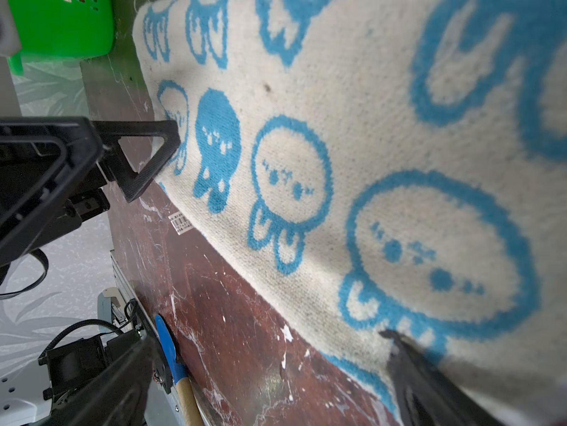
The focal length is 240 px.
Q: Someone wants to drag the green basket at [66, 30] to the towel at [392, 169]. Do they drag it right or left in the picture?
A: right
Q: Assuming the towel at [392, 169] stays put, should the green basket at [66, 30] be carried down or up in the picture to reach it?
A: down
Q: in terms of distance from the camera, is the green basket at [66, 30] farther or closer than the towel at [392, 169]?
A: farther
